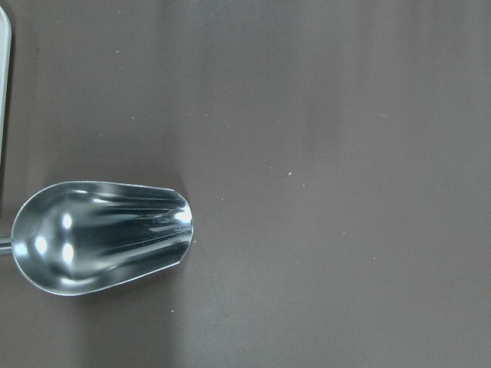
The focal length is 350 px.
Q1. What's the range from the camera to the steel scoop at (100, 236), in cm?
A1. It's 32.0cm away.

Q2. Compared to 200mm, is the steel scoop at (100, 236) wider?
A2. no

